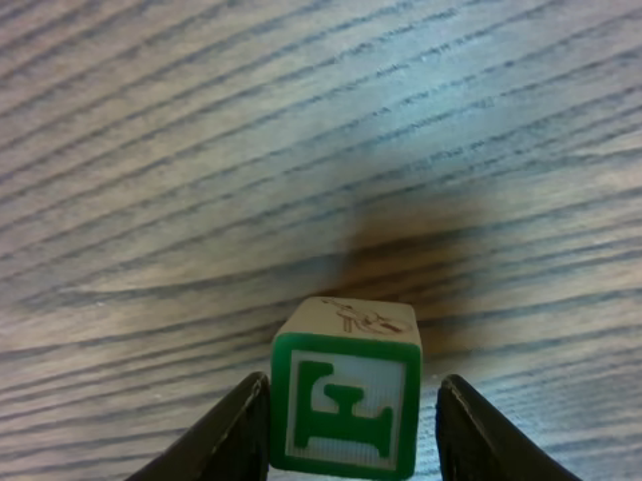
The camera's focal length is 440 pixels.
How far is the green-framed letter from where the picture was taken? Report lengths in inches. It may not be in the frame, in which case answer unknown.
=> Depth: 3.2 in.
